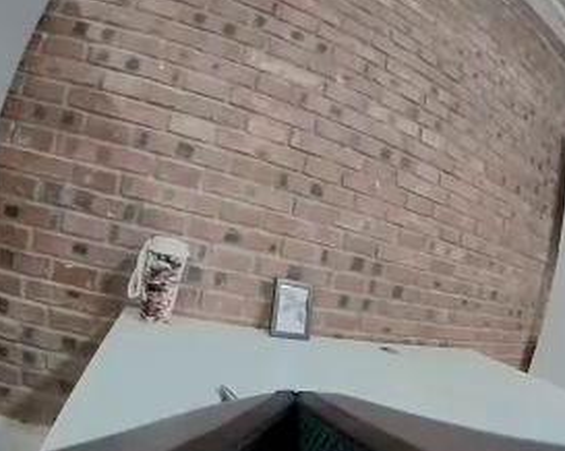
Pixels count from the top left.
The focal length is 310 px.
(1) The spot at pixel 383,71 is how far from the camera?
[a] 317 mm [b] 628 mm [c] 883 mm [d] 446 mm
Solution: c
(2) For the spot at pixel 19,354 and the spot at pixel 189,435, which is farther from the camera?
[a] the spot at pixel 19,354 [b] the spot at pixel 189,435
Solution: a
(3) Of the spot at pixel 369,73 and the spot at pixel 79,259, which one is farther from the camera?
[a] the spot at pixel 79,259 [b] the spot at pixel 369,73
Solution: b
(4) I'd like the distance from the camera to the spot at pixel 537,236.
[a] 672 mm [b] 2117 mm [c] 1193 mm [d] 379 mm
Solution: c
